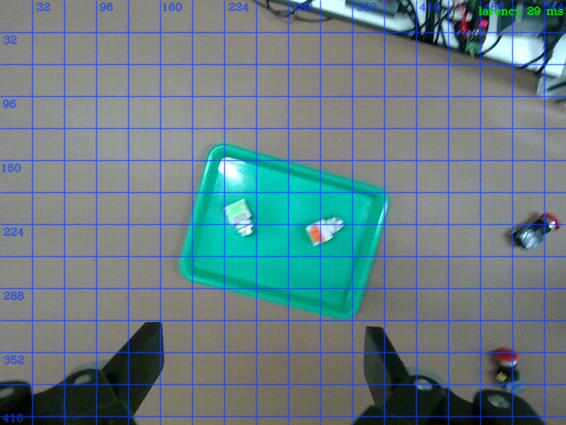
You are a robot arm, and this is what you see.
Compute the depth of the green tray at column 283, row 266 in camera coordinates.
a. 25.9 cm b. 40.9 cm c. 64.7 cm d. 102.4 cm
c
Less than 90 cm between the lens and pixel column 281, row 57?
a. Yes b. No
a
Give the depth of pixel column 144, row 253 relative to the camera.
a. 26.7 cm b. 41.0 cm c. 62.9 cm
c
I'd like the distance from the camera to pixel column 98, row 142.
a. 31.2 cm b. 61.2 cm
b
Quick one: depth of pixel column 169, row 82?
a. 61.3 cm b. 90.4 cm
a
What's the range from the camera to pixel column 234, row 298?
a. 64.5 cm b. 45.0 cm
a
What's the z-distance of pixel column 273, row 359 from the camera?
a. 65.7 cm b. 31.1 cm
a
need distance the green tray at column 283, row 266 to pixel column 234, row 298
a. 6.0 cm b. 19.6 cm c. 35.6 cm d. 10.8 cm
d
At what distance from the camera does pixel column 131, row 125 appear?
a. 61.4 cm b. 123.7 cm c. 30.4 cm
a
